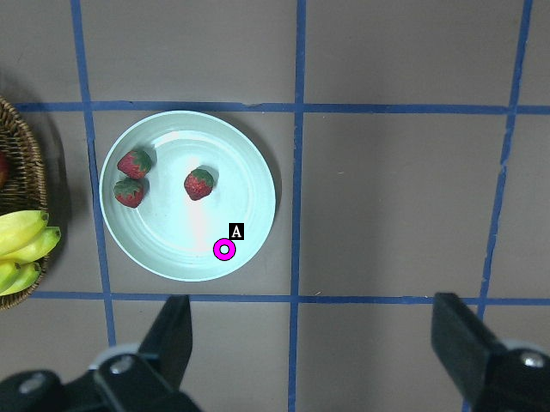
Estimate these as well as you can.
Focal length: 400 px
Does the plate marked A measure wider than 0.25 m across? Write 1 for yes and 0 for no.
0
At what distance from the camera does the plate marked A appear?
Looks like 0.482 m.
